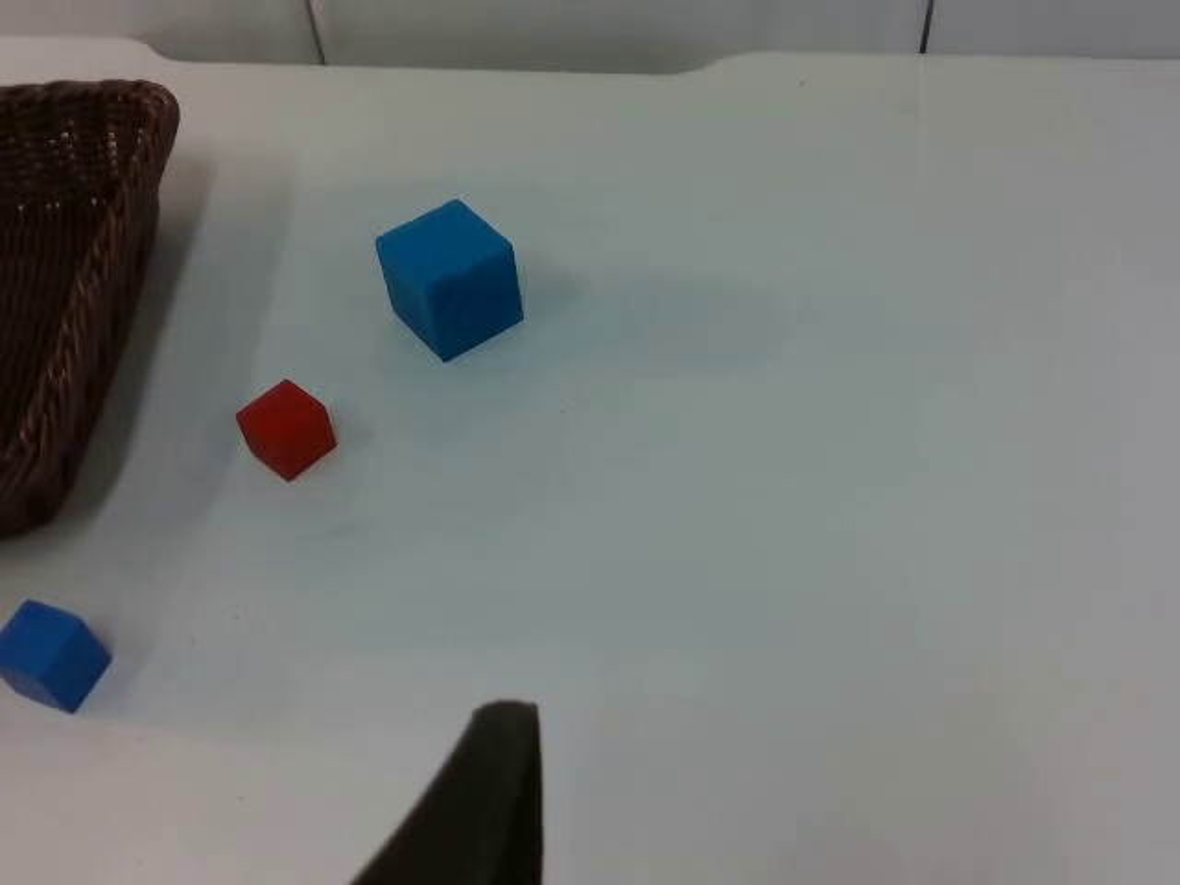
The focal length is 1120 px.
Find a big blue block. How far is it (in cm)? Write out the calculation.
Position in the image: (448, 268)
Opposite edges: (422, 217), (484, 340)
Size in pixels = sqrt((484 - 422)^2 + (340 - 217)^2) = 138 px
Physical size: about 6.6 cm
Depth = focal length * physical size / size in pixels = 1120 * 6.6 / 138 = 53.6 cm
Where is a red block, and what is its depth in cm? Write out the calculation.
Position in the image: (284, 424)
Opposite edges: (261, 394), (312, 462)
Size in pixels = sqrt((312 - 261)^2 + (462 - 394)^2) = 85 px
Physical size: about 3.8 cm
Depth = focal length * physical size / size in pixels = 1120 * 3.8 / 85 = 50.1 cm
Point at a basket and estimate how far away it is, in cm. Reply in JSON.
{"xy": [83, 146], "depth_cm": 63.0}
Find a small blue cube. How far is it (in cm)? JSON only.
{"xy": [50, 655], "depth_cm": 42.8}
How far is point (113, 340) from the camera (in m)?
0.530
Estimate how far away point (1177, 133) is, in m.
0.644
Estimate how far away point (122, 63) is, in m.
0.758
